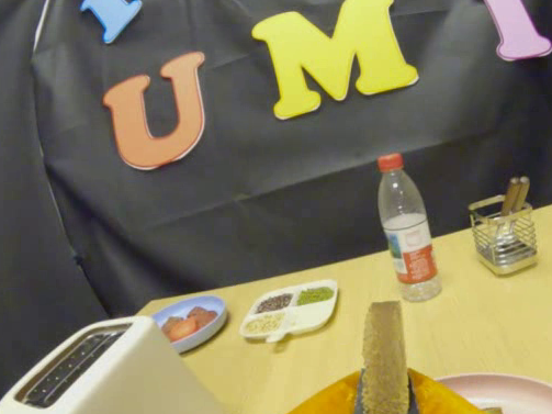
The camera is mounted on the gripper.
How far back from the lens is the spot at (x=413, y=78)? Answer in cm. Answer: 76.0 cm
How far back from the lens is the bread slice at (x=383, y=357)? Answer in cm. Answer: 11.3 cm
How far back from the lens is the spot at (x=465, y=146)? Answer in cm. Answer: 75.8 cm
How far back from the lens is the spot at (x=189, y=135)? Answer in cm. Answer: 90.4 cm
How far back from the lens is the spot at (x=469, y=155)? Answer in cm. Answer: 76.0 cm
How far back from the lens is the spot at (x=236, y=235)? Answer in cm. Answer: 91.9 cm
